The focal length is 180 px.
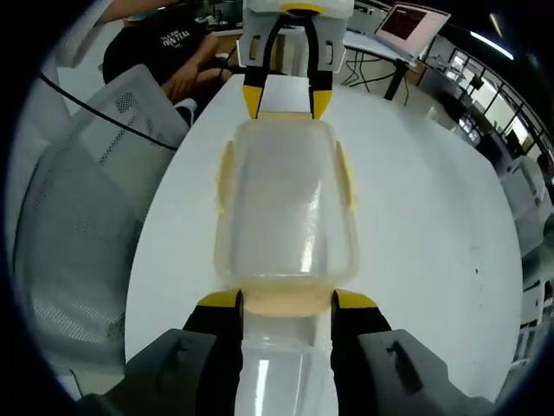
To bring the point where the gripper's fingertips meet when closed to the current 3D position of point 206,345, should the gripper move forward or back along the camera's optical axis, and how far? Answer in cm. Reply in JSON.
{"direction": "back", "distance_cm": 7.5}

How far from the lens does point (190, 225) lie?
0.205m

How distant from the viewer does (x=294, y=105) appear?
1.092ft

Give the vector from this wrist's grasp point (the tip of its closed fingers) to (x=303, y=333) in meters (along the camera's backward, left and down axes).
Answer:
(-0.035, -0.010, 0.075)

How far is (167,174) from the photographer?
0.237 m

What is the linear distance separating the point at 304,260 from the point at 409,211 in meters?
0.190

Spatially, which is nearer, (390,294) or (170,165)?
(390,294)

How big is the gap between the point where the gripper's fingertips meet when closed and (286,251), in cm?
6.4

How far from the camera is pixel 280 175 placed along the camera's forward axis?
220mm

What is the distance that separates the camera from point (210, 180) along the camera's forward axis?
23.6 cm

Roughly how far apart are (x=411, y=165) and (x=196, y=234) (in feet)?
1.267

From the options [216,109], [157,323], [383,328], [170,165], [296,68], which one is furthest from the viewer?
[296,68]

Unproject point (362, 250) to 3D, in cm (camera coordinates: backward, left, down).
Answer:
(-20.9, -9.7, 4.9)

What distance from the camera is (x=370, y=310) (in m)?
0.079

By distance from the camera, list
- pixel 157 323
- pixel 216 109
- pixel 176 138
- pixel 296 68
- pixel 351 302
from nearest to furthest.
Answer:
pixel 351 302 < pixel 157 323 < pixel 176 138 < pixel 216 109 < pixel 296 68

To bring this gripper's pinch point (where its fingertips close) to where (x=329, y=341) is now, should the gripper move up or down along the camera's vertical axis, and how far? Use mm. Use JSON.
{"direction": "down", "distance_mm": 88}

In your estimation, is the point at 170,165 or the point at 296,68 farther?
the point at 296,68

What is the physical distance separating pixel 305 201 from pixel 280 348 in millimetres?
169

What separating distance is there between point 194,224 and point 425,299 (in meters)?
0.332

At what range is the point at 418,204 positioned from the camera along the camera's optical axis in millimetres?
249

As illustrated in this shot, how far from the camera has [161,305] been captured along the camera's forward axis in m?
0.158

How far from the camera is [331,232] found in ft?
0.660

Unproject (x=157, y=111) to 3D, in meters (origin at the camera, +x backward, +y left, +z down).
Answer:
(-0.220, 0.213, -0.168)

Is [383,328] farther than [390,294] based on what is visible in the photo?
No

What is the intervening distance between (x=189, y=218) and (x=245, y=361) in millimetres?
182

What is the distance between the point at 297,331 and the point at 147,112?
14.72 inches

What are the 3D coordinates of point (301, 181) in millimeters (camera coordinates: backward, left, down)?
(-220, -22, -35)
